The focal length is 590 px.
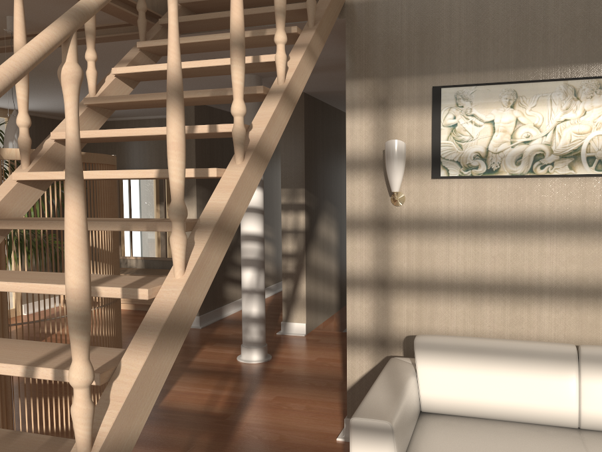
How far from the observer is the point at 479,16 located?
306cm

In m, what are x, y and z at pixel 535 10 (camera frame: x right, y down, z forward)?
(1.18, -1.09, 2.98)

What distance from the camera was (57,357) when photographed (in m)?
1.55

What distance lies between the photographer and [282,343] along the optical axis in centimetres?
557

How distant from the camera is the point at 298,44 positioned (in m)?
2.69

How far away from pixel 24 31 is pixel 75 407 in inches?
65.3

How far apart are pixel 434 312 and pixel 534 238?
659 mm

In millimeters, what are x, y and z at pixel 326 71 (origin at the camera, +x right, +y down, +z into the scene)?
(206, -1243, 4754)

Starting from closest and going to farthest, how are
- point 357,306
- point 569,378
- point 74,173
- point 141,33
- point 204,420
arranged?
point 74,173, point 569,378, point 141,33, point 357,306, point 204,420

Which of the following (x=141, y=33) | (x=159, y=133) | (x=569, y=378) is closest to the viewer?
(x=159, y=133)

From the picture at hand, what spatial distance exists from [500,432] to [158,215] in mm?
5813

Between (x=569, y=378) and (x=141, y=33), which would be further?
(x=141, y=33)

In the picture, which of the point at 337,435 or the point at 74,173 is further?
the point at 337,435

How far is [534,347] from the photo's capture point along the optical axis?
2.67 metres

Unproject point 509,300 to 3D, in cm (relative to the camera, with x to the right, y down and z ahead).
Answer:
(110, 40, 310)

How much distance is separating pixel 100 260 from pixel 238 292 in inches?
167

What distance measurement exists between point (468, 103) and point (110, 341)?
2.26m

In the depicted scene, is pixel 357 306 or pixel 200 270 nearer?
pixel 200 270

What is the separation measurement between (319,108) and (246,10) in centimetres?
327

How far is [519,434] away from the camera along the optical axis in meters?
2.50

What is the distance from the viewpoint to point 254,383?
4.44m

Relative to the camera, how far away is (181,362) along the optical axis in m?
5.00

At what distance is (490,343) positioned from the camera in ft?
8.98
